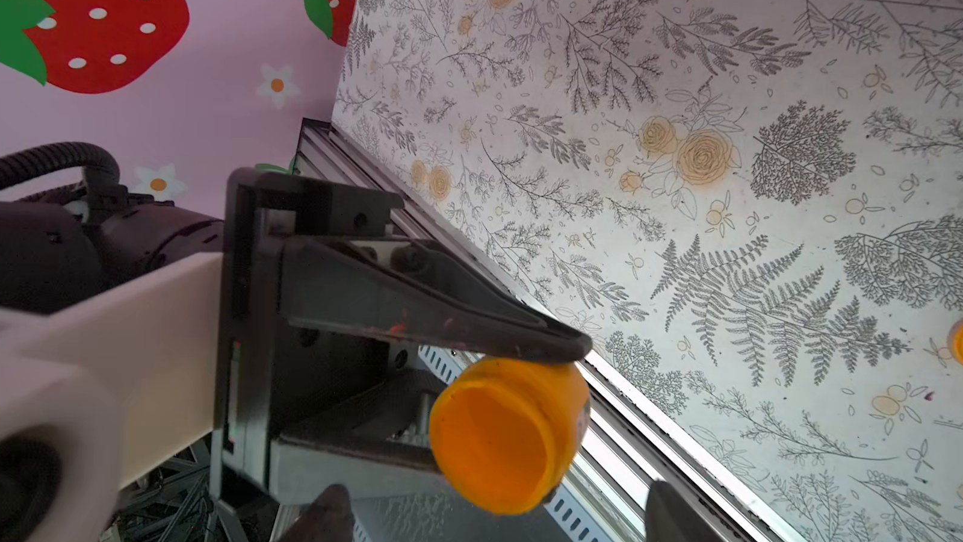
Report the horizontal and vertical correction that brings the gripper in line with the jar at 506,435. Right 0.2 cm / up 1.8 cm
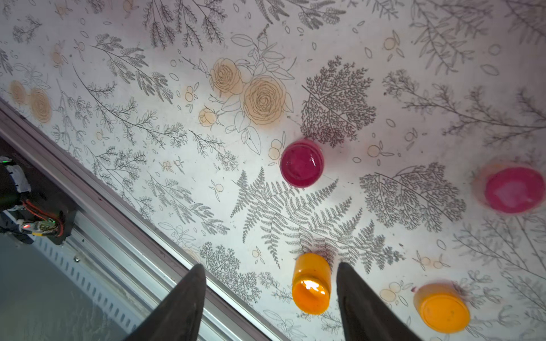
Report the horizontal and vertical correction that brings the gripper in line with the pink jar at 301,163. Right 2.1 cm / up 3.0 cm
